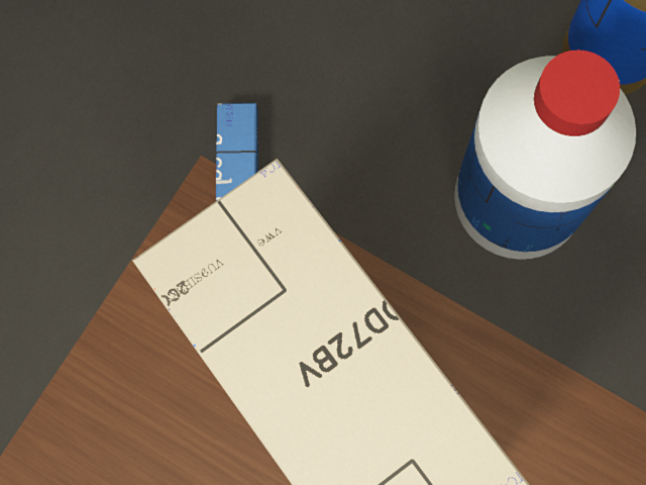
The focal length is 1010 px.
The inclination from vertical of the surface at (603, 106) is 90 degrees.
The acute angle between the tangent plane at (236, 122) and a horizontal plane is 0 degrees.
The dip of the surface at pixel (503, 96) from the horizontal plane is 55 degrees.
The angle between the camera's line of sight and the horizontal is 75 degrees.
